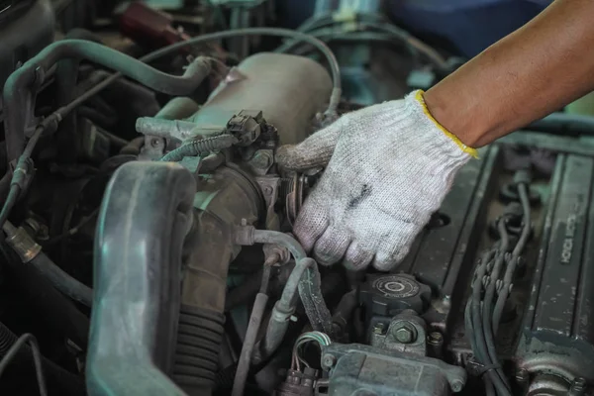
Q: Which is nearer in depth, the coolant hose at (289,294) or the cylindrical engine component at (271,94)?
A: The coolant hose.
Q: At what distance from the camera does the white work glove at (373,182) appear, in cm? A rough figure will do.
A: 101 centimetres.
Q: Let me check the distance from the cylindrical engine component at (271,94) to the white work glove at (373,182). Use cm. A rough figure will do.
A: 19 centimetres.
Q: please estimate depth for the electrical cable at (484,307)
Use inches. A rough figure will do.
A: 38 inches.
